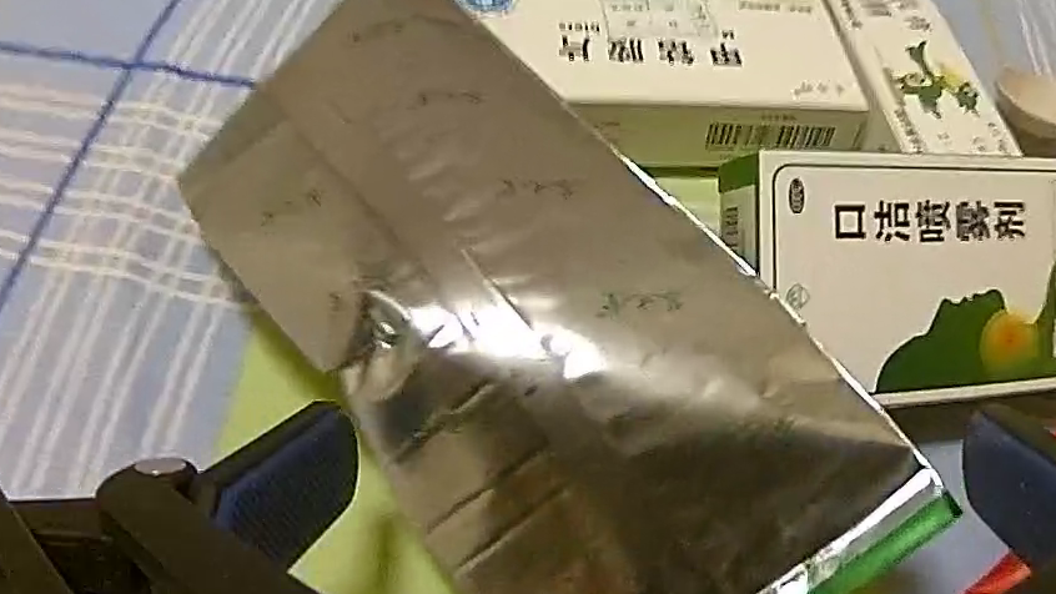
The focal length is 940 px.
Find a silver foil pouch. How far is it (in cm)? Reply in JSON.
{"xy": [634, 463], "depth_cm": 15.0}
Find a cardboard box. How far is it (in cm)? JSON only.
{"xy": [946, 277], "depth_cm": 19.8}
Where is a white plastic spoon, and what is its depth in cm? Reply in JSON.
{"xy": [1044, 109], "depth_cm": 28.7}
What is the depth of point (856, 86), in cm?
25.9
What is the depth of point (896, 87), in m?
0.260
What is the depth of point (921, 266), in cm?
19.7
